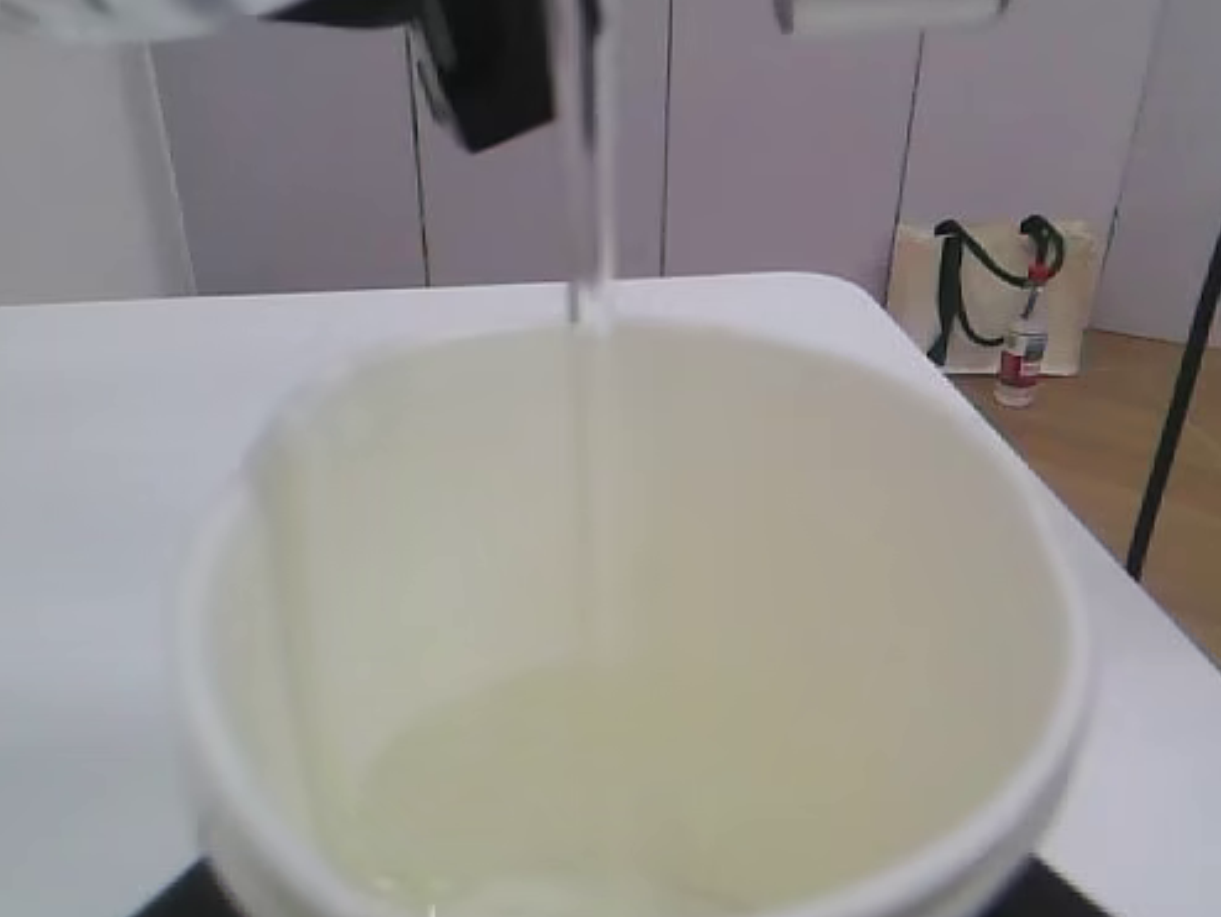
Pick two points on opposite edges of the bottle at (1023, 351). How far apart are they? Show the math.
Actual span ≈ 26.7 cm
Edges: (1009, 407), (1045, 265)
Span in the image = √((1045 − 1009)² + (407 − 265)²) = 146 px
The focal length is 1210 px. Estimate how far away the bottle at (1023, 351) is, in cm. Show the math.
Distance from the camera = focal length × actual span / span in the image = 1210 × 26.7 / 146 = 221.3 cm
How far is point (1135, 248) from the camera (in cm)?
224.8
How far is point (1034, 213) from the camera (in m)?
2.198
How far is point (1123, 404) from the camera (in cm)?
210.3
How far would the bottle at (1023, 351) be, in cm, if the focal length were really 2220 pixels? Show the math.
Distance from the camera = focal length × actual span / span in the image = 2220 × 26.7 / 146 = 406.0 cm
